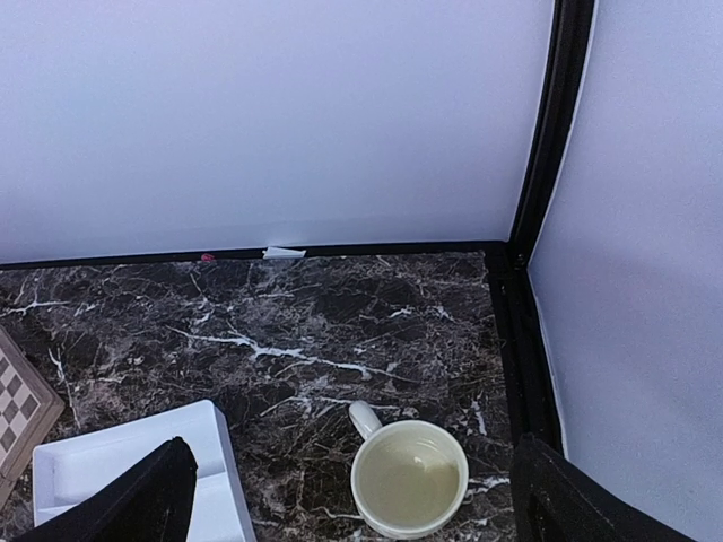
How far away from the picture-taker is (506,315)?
18.05 inches

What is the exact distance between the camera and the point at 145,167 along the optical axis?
461mm

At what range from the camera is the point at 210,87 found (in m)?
0.376

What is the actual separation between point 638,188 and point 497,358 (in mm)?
237

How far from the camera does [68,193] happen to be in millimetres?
492

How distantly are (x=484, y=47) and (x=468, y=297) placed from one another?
288 mm

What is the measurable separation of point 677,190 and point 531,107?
8.64 inches

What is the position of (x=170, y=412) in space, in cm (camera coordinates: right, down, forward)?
(-19.1, 14.9, 36.1)

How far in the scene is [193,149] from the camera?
440 millimetres

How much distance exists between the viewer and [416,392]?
0.391 m

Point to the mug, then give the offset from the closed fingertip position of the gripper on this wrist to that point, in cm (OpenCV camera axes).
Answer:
(409, 480), offset (4.6, 11.4, 18.1)

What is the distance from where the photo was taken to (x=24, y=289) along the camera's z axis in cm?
56.1

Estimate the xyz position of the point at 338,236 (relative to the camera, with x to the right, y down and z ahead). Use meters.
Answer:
(-0.018, -0.050, 0.546)

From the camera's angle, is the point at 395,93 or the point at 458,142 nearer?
the point at 395,93

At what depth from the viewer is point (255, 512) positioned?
1.061ft

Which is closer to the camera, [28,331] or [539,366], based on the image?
[539,366]

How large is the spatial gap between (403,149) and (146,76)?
0.314 m
